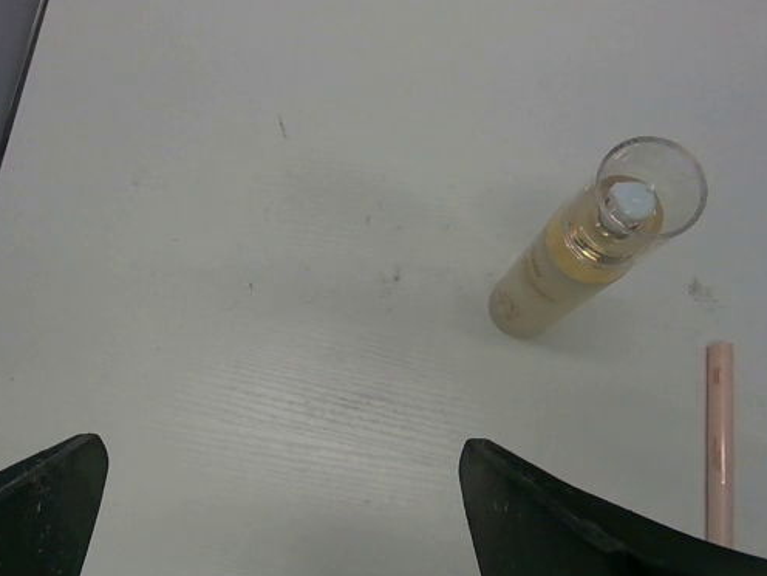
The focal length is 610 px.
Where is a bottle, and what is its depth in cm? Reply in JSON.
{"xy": [645, 195], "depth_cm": 23.0}
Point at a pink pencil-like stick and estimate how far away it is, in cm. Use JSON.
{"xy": [721, 350], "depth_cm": 36.9}
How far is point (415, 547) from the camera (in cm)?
36.4
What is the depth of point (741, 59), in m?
0.404
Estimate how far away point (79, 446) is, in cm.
13.6
